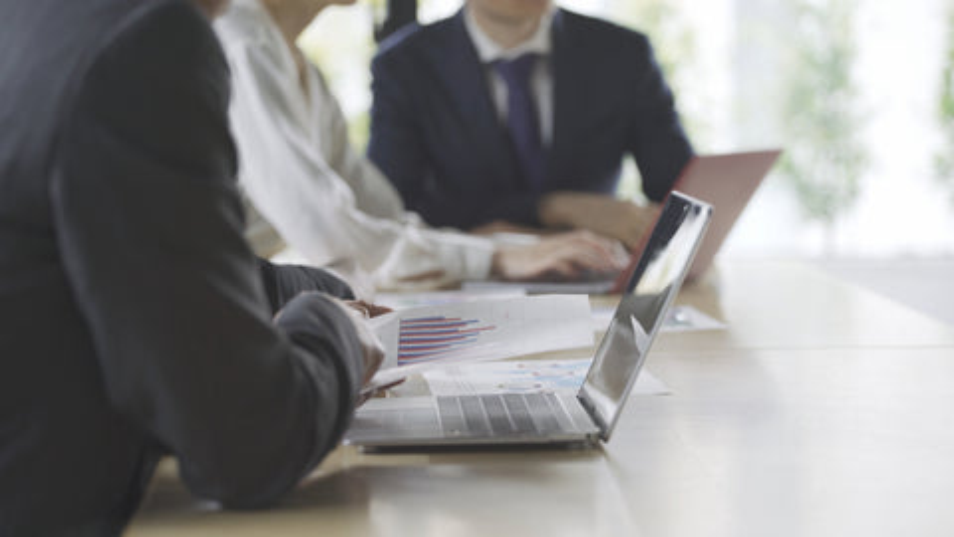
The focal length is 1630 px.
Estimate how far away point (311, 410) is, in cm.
122.9
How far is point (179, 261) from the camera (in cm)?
115.5
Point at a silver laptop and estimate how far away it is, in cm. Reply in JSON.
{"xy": [555, 408], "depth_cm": 147.5}
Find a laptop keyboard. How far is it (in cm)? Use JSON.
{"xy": [503, 414], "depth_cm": 145.8}
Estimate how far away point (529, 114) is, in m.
2.985
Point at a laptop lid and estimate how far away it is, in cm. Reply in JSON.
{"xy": [642, 309], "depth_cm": 142.1}
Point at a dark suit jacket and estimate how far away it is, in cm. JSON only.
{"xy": [476, 142], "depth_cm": 297.6}
